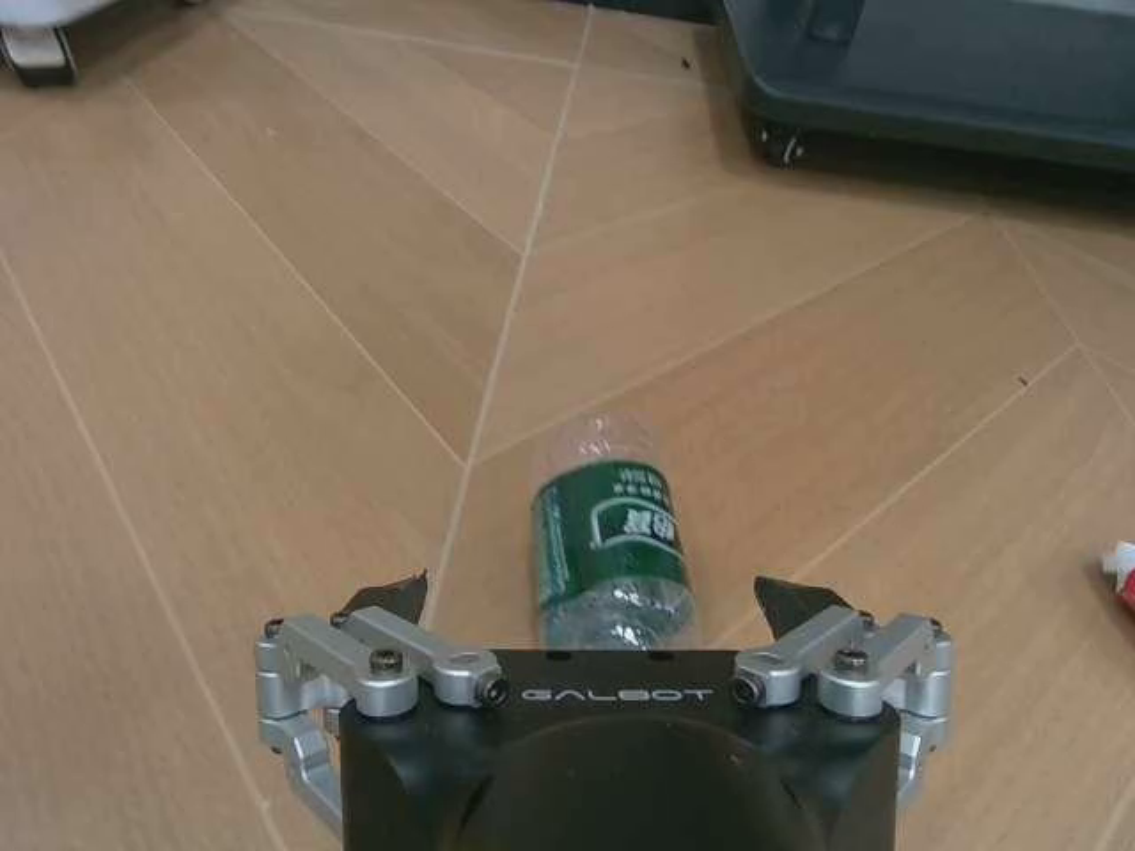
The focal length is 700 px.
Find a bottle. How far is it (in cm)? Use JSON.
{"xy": [612, 580], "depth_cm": 22.8}
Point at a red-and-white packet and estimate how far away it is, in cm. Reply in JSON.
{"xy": [1121, 559], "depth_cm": 32.6}
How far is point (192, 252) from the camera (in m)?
0.44
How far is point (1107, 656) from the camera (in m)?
0.31
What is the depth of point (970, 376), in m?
0.45
